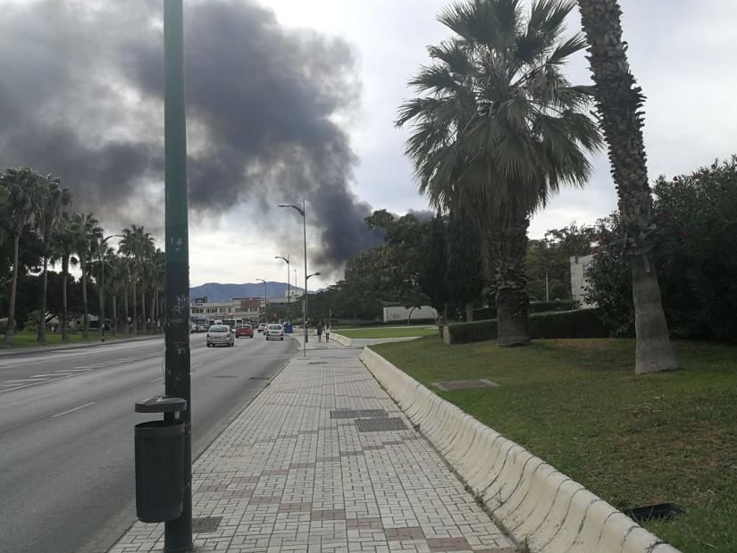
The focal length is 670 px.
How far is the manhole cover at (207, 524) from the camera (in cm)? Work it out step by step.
Endpoints: (192, 524), (221, 522)
True size ≈ 24.4 cm
Size in the image = √((221 - 192)² + (524 - 522)²) = 29 px
Depth = focal length × true size / size in the image = 670 × 24.4 / 29 = 563.7 cm
